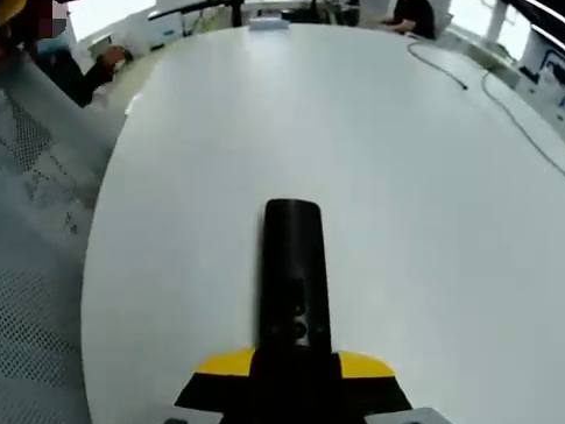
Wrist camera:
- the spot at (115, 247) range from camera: 155 mm.
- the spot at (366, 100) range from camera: 278 mm.
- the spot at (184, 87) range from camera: 307 mm.
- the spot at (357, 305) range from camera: 132 mm.
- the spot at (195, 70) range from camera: 349 mm.
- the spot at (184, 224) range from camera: 167 mm.
